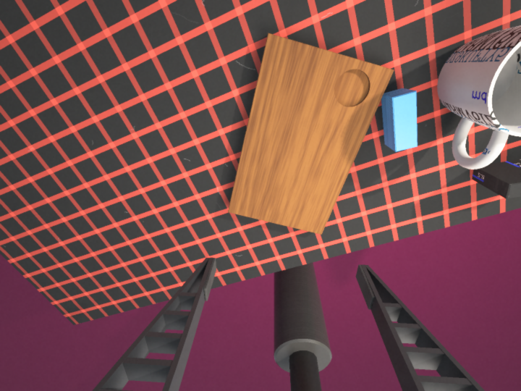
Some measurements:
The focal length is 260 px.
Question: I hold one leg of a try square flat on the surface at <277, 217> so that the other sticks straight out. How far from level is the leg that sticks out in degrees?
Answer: 90 degrees.

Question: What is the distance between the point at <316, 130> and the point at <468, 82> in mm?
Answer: 119 millimetres.

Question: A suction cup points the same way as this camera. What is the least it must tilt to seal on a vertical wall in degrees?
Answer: 63 degrees.

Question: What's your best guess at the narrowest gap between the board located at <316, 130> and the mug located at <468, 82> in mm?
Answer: 45 millimetres.

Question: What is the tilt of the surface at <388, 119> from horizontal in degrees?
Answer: 90 degrees.

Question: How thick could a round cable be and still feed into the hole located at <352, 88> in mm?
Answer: 32 millimetres.

